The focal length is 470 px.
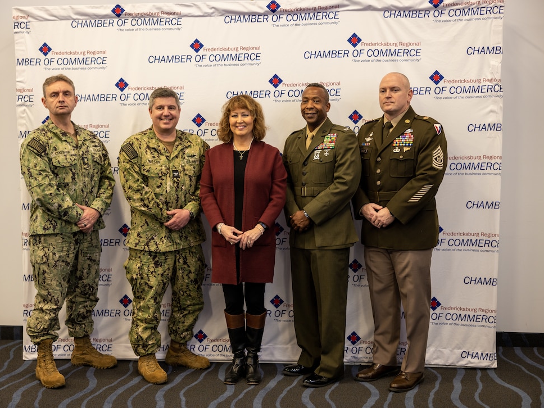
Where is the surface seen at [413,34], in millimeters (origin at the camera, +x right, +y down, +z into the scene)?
(963, -1155, 3249)

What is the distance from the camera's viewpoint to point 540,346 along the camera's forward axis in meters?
3.58

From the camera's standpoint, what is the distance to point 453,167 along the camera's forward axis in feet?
10.8

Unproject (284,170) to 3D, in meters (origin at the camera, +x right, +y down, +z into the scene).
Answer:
(0.08, -0.21, 2.92)

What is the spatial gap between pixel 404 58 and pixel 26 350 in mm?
3328

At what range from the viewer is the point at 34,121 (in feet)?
11.0

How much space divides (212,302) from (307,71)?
177cm

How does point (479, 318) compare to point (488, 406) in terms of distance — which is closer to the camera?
point (488, 406)

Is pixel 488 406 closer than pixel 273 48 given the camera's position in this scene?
Yes

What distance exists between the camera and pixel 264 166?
285cm

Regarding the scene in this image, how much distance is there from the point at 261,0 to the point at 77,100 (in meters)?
1.45

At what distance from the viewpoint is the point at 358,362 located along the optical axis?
10.9 feet

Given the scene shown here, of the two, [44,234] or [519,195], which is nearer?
[44,234]

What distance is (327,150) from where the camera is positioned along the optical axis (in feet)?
9.46

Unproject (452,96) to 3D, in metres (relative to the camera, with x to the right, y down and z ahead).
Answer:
(1.22, -0.73, 3.25)

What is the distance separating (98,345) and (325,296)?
174 cm

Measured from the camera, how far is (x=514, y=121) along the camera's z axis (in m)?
3.53

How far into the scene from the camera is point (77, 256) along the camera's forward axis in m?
3.01

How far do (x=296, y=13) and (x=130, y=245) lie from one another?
1933 mm

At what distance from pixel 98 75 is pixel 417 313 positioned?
106 inches

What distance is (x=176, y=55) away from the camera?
334 cm
